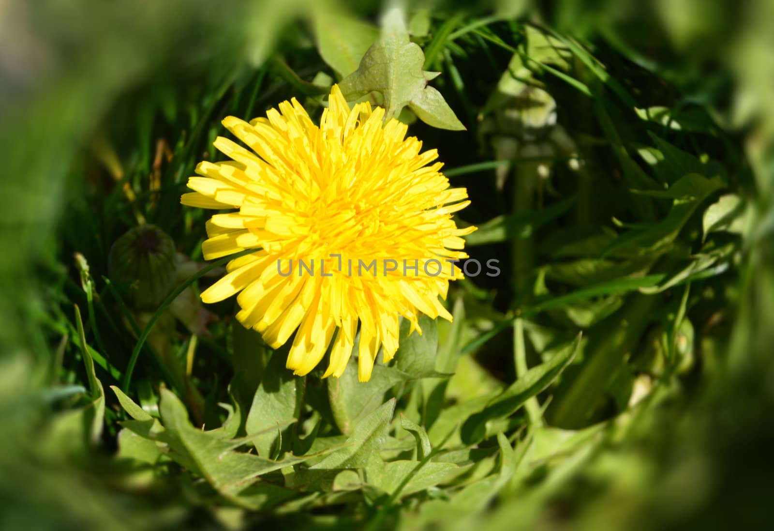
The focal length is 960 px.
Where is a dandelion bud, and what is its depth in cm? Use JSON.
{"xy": [144, 265], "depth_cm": 14.9}
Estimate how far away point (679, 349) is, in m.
0.170
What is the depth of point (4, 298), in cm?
13.1
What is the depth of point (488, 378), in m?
0.179
